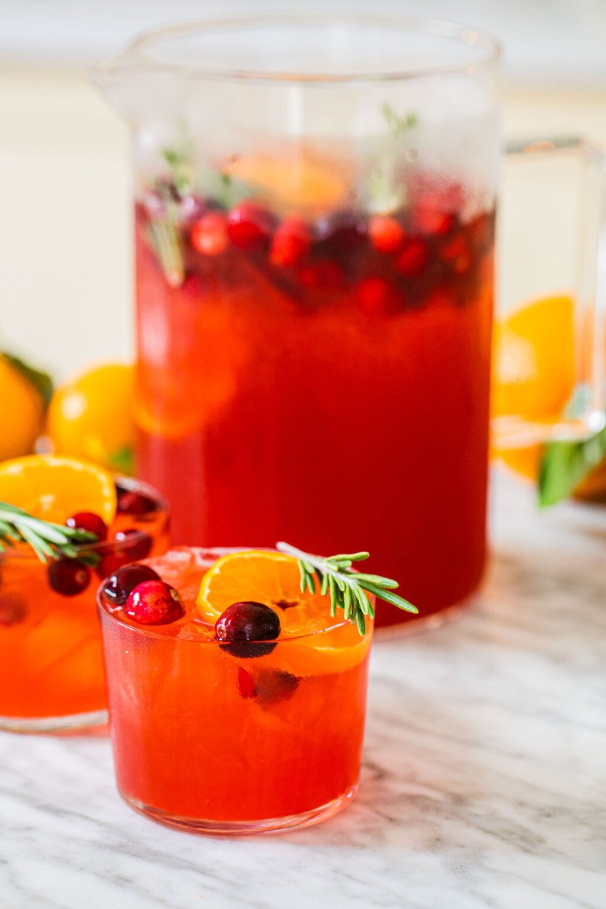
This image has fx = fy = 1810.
Operator: From the image, estimate how long the red punch in pitcher @ column 317, row 287 really is. Use centimeters.
Robot: ~21.6 cm
Operator: What's the 3D distance the rosemary sprig @ column 344, row 584 to the cranberry @ column 247, row 629? Use centimeters.
Robot: ~3.7 cm
Operator: Of the rosemary sprig @ column 344, row 584 and the whole orange @ column 94, row 415, which is a longer way from the camera?
Robot: the whole orange
Operator: Quick check: the red punch in pitcher @ column 317, row 287 wider than 9 cm?
Robot: yes
Operator: Estimate the true distance between the red punch in pitcher @ column 317, row 287 and the whole orange @ column 94, row 415. Use centimeters.
Robot: ~19.3 cm
Operator: How wide is the cranberry @ column 247, row 629, for grasping purposes? Use centimeters.
Robot: ~1.6 cm
